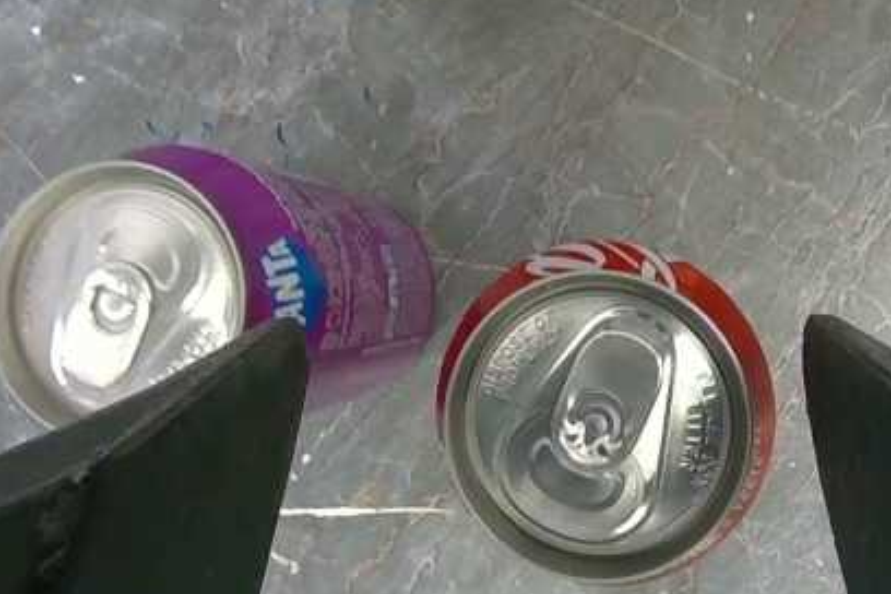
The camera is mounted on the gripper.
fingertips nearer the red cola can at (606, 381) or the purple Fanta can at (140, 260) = the red cola can
